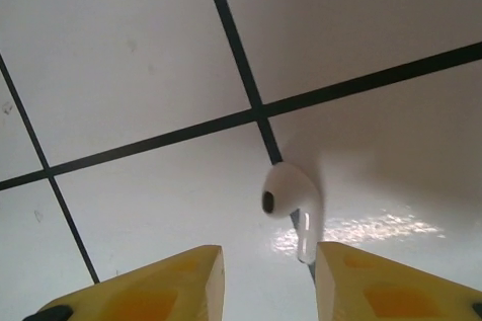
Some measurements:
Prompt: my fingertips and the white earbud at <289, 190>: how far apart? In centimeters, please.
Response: It's 2.4 centimeters.

